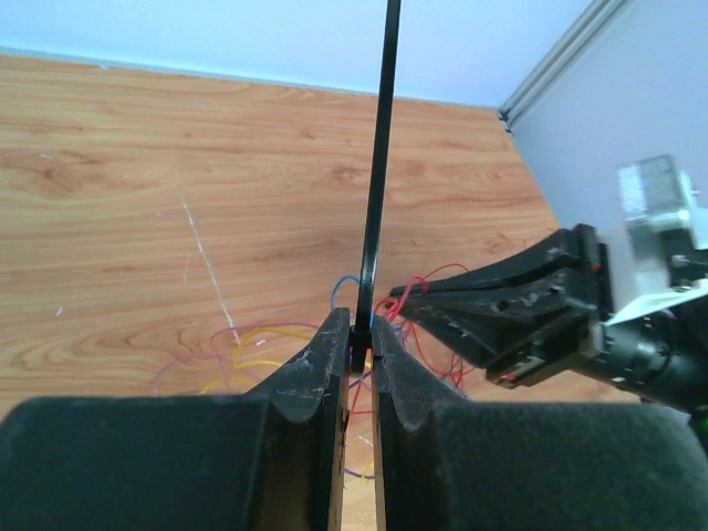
The surface at 128,313 is at a depth of 369 millimeters.
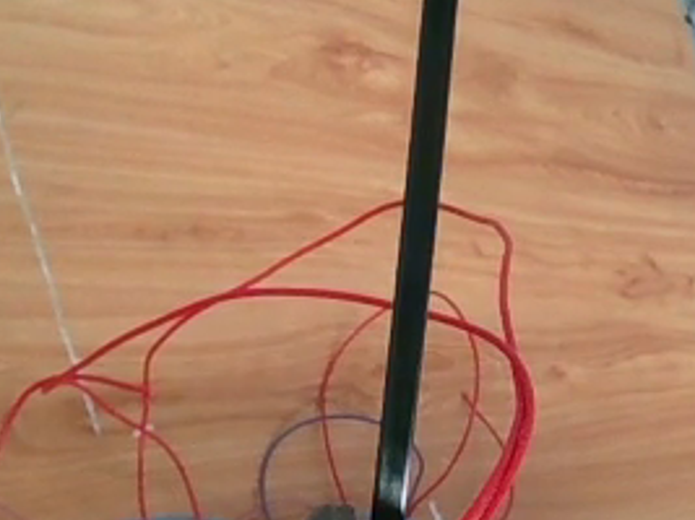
The surface at 498,258 is at a depth of 582 millimeters.
